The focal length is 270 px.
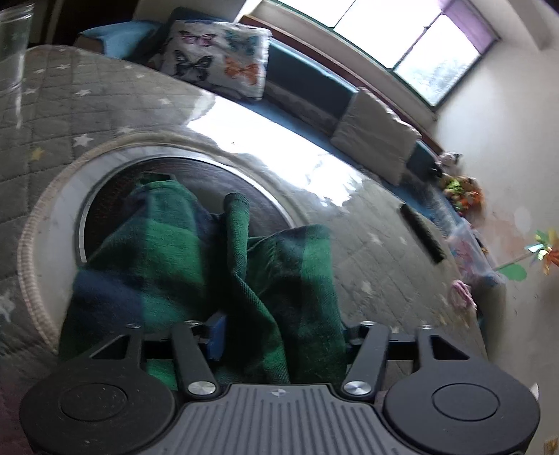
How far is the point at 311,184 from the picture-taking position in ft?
1.464

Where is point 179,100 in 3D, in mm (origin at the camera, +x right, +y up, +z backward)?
(-175, 228, -414)

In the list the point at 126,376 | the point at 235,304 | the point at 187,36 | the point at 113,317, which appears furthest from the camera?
the point at 187,36

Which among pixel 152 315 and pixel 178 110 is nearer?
pixel 152 315

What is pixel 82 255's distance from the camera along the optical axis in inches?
7.03

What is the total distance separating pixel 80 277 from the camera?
12.9 cm

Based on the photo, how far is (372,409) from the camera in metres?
0.051

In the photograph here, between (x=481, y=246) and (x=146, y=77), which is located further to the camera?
(x=481, y=246)

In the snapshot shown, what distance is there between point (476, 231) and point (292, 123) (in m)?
1.460

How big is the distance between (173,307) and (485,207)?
2.088m

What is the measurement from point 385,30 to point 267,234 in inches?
107.07

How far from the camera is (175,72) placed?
1178mm

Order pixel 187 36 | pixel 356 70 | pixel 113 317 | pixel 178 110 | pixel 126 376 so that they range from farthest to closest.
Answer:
pixel 356 70, pixel 187 36, pixel 178 110, pixel 113 317, pixel 126 376

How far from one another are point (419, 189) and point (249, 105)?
1.472 m

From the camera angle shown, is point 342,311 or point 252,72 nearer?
point 342,311

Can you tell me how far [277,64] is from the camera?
1538 mm

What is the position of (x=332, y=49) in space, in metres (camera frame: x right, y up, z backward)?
(0.476, 1.629, -2.024)

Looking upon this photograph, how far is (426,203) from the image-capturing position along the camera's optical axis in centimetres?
185.7

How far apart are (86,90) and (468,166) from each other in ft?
7.912

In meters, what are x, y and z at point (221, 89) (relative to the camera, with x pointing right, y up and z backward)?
(-0.318, 0.775, -1.333)

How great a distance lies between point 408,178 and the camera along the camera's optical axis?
195.4 centimetres

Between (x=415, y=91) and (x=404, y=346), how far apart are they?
2995 mm

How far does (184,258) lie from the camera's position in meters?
0.170
